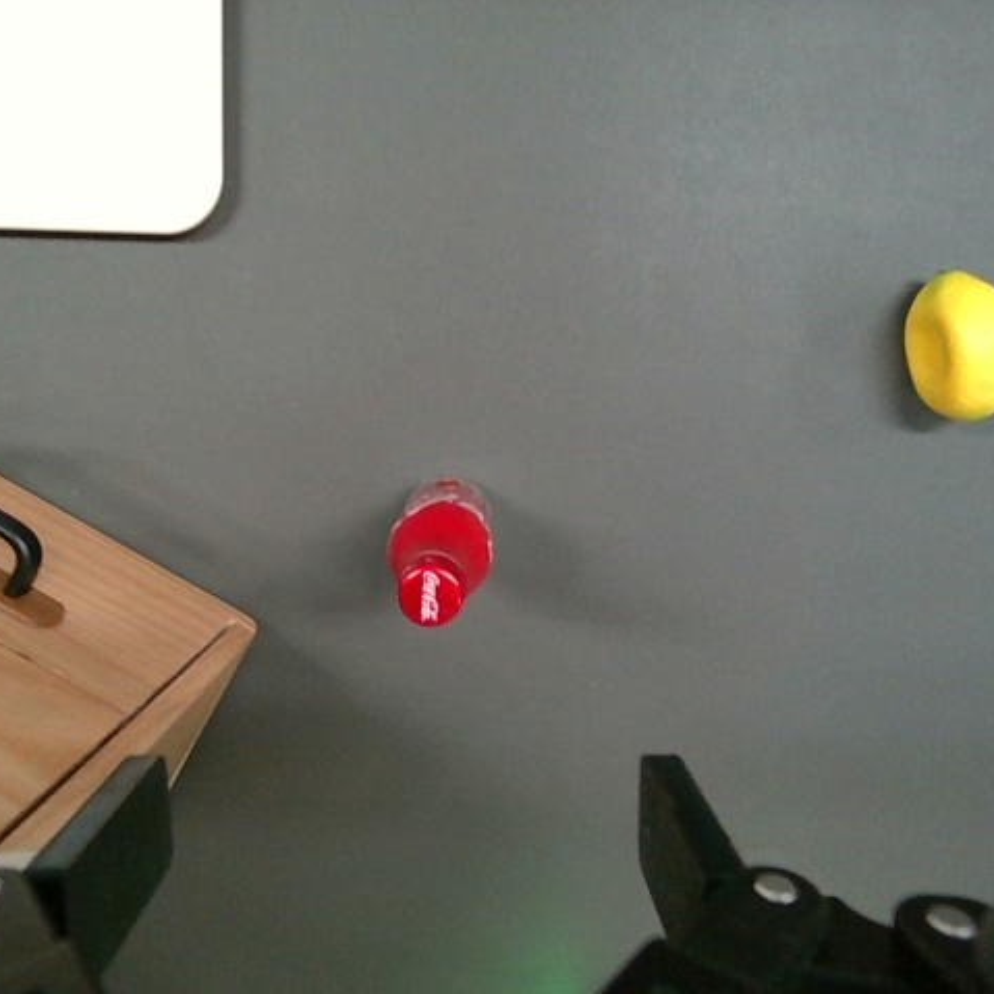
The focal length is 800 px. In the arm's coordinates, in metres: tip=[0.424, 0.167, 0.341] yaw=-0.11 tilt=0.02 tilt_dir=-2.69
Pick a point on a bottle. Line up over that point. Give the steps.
Bottle: pixel (443, 532)
Spot straight below the gripper: (431, 570)
Gap right in the image ≈ 0.003 m
Gap up in the image ≈ 0.005 m
Image right, in the arm's axes = (cos(yaw), sin(yaw)) = (cos(-0.11), sin(-0.11)) = (0.994, -0.110)
Image up, in the arm's axes = (-sin(yaw), cos(yaw)) = (0.110, 0.994)
Move = gap right * image right + gap up * image up = 0.003 * (0.994, -0.110) + 0.005 * (0.110, 0.994) = (0.004, 0.005) m
Goal = tip + move = (0.424, 0.167) + (0.004, 0.005) = (0.428, 0.172) m
Length of the move = sqrt(0.004^2 + 0.005^2) = 0.006 m
Lined up before the move (within 0.02 m)? 0.006 < 0.02, so yes
